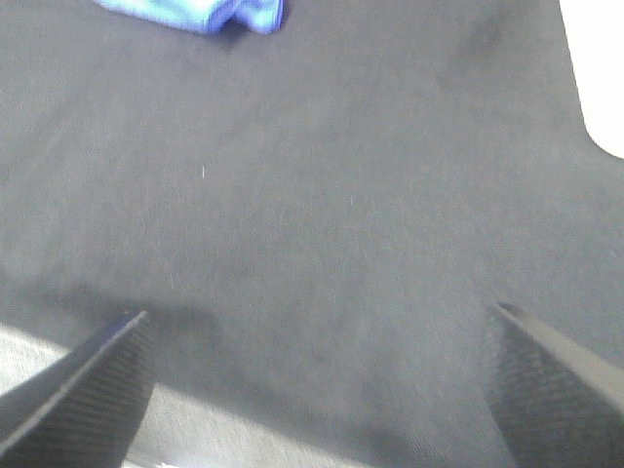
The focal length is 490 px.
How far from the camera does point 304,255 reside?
364 millimetres

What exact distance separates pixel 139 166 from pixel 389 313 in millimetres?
229

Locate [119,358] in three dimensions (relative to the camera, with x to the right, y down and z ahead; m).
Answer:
(-0.039, 0.029, 0.100)

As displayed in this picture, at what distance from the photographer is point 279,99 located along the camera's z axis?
42.5 cm

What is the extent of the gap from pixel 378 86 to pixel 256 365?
0.839 feet

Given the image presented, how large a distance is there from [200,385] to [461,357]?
0.579ft

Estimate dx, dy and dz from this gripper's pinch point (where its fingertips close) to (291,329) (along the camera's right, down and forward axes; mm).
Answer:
(-15, 47, 221)

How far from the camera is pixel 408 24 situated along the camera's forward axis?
18.08 inches

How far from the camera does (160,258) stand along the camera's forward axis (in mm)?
363

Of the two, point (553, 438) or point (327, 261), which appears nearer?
point (553, 438)

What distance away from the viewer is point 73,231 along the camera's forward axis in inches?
14.67

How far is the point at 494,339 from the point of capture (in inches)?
4.40

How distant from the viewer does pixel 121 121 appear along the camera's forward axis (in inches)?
16.35

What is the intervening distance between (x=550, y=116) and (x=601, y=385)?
38.4 centimetres

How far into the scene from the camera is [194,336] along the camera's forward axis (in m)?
0.339

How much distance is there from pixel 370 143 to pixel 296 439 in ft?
0.754

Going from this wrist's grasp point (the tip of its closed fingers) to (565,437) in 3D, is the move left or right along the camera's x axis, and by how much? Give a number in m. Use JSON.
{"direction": "right", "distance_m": 0.044}

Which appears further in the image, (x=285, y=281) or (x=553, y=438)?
(x=285, y=281)

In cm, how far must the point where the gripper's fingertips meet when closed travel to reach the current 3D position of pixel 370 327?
22.9

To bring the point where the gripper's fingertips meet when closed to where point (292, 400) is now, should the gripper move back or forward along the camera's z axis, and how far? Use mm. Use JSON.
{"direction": "forward", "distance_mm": 201}

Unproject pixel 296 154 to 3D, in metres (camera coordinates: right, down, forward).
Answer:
(-0.013, -0.052, 0.402)

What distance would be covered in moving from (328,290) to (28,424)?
0.939ft

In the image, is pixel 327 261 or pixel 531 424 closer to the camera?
pixel 531 424

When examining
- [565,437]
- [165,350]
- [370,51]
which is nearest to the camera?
[565,437]

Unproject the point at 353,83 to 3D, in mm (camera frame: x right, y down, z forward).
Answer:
(36, -118, 432)

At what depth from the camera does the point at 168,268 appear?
0.360m

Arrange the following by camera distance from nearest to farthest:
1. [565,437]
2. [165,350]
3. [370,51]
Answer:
[565,437], [165,350], [370,51]
